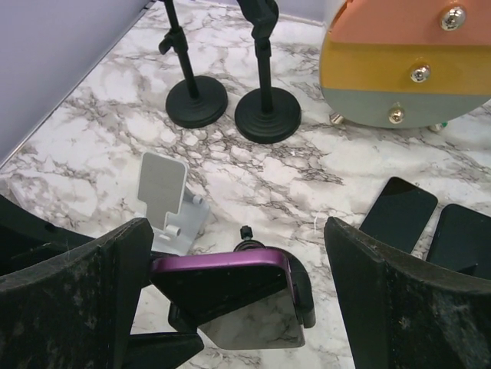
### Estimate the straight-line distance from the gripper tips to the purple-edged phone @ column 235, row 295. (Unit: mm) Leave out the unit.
46

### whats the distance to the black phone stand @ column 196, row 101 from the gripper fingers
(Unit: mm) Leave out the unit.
417

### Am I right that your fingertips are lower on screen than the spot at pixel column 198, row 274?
no

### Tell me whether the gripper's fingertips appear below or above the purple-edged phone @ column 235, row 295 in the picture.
above

